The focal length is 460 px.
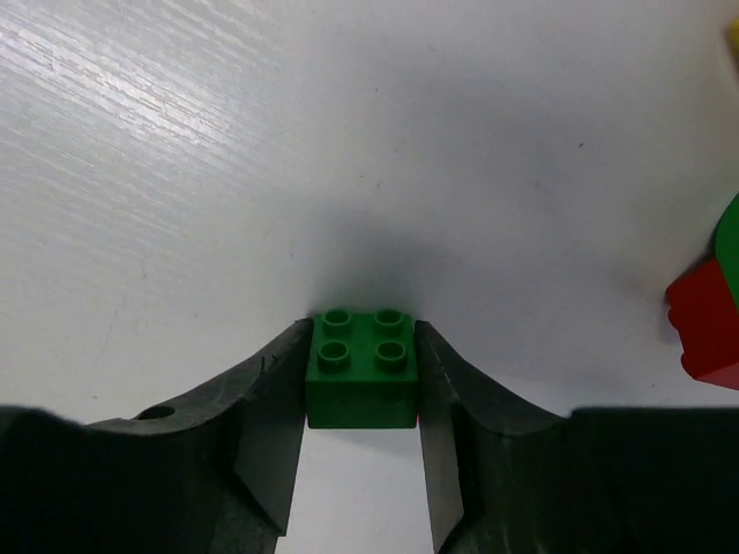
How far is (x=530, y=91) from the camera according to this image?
0.377 ft

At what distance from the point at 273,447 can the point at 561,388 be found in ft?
0.387

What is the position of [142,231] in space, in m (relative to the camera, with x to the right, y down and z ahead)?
(-0.069, -0.013, 0.132)

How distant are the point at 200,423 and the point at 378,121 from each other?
0.276 ft

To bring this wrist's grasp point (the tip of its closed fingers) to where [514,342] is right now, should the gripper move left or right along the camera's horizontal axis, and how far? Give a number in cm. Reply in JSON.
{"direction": "right", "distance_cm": 5.2}

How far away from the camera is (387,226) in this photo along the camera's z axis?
5.24 inches

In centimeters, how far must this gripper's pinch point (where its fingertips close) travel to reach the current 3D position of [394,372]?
2.6

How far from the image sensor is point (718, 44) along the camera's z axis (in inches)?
4.35

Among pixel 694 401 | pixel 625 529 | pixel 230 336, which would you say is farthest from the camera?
pixel 694 401

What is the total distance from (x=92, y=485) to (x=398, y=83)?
10.3 cm

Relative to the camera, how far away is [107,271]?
0.453 feet

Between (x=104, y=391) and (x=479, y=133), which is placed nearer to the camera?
(x=479, y=133)

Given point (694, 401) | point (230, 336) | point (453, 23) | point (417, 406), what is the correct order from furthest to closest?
point (694, 401) > point (230, 336) > point (417, 406) > point (453, 23)

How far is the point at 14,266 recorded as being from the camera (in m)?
0.136

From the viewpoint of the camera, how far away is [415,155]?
0.402 feet

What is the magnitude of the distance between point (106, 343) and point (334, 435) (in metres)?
0.089

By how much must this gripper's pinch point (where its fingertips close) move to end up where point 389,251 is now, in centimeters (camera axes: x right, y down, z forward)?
(0.9, -2.6, -1.2)

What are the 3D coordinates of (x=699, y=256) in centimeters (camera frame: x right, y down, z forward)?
(10.1, -0.6, 14.2)

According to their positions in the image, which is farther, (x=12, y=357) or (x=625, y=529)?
(x=12, y=357)

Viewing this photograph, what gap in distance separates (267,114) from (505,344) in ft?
0.348

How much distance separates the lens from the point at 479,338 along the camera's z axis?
0.511ft

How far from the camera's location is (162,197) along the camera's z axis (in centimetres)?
12.7

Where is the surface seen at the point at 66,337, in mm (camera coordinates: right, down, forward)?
(-105, 21, 150)

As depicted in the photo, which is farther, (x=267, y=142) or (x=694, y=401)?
(x=694, y=401)

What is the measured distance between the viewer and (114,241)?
13.3 centimetres

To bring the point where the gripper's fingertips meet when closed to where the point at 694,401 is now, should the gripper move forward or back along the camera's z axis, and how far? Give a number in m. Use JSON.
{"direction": "forward", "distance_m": 0.026}

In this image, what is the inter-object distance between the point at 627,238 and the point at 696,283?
0.083 feet
